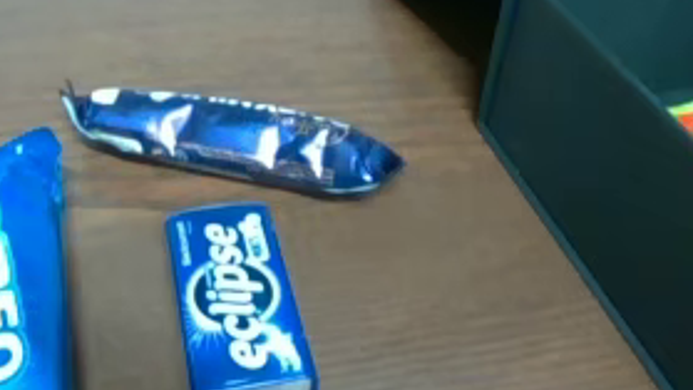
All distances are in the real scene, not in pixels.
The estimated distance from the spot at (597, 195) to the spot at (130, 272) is 17.5 cm.
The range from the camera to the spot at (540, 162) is 33.5 cm.
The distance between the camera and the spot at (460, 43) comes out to 42.9 cm.
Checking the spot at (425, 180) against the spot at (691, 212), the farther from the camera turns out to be the spot at (425, 180).
